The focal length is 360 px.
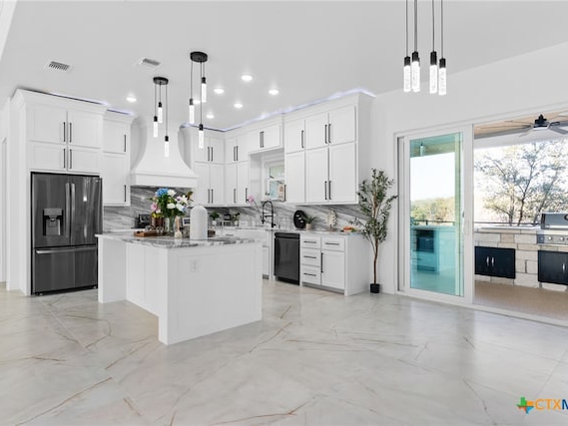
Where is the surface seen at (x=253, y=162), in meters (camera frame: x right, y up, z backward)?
(-0.59, 0.98, -6.97)

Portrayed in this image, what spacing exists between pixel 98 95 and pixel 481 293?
591 cm

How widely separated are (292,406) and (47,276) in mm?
4259

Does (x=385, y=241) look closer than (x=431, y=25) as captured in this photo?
No

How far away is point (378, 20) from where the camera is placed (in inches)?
123

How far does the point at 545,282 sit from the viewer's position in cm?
523

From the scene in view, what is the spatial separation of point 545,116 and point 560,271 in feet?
7.05

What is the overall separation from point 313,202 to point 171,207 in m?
2.51

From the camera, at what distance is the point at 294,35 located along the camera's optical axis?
3.37 m

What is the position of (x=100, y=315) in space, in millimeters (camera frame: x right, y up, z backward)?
(-1979, -1107, -3910)

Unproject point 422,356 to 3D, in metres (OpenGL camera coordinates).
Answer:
(1.08, -1.11, -2.82)

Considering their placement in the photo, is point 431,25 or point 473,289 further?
point 473,289

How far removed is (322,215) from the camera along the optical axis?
6.09 m

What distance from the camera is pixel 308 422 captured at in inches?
76.3

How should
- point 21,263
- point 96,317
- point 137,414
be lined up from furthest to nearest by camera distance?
point 21,263, point 96,317, point 137,414

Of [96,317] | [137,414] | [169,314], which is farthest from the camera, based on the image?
[96,317]

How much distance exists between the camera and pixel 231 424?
6.27 ft

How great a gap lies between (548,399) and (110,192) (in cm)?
588

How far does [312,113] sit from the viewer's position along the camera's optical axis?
218 inches

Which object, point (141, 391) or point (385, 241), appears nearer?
point (141, 391)

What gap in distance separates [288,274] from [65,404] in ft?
12.7

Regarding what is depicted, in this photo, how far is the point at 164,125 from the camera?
6452 millimetres

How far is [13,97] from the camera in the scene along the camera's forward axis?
503cm
